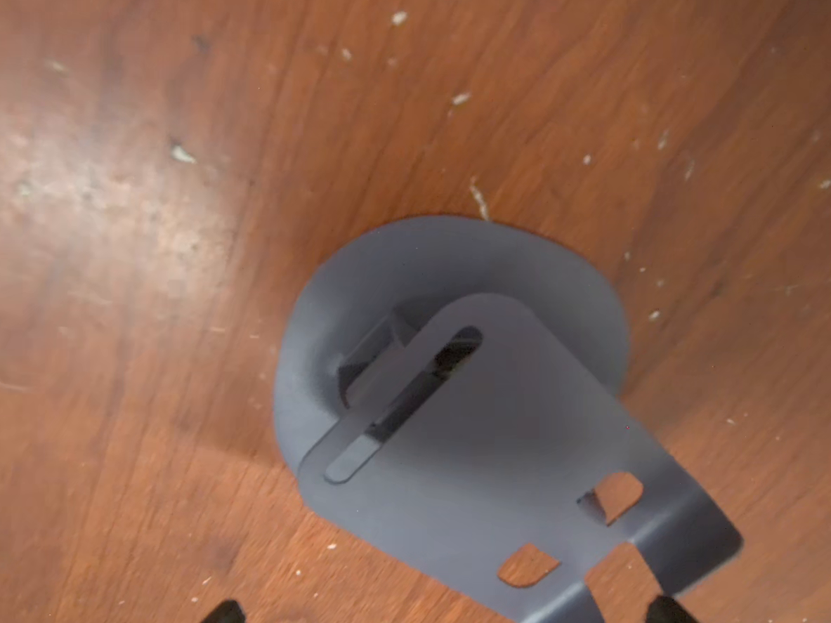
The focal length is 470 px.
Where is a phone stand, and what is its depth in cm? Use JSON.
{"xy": [492, 440], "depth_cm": 9.6}
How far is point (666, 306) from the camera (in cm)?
11.2
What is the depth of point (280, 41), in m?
0.08
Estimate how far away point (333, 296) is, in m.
0.10
